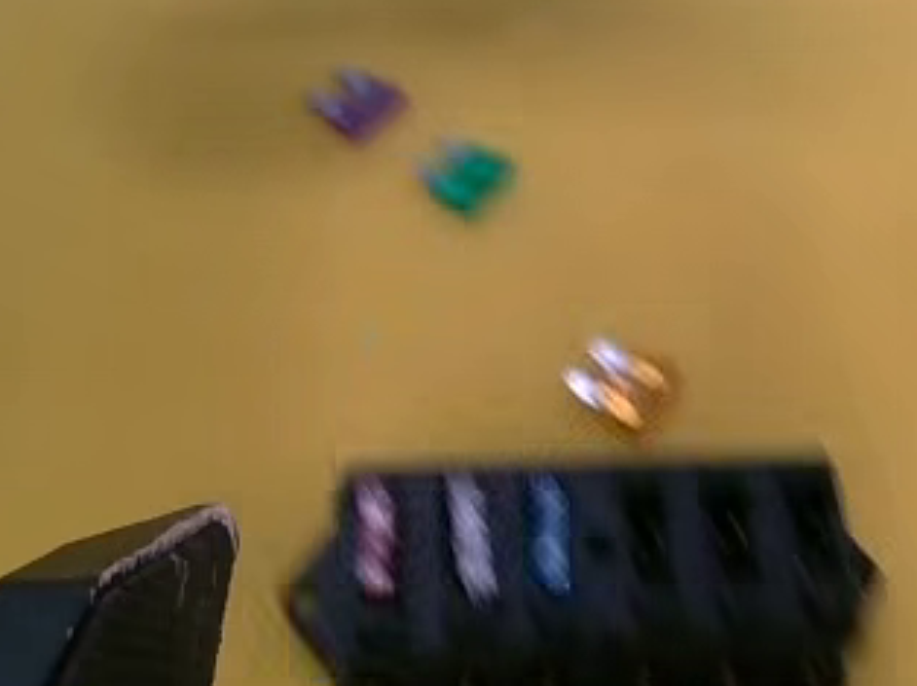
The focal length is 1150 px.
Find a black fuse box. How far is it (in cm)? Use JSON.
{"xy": [708, 591], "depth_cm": 18.8}
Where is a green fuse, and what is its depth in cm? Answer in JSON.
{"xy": [468, 173], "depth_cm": 26.1}
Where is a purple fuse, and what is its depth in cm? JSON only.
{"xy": [363, 100], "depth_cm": 27.0}
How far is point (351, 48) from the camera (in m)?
0.28
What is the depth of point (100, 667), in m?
0.07
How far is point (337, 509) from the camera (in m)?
0.19
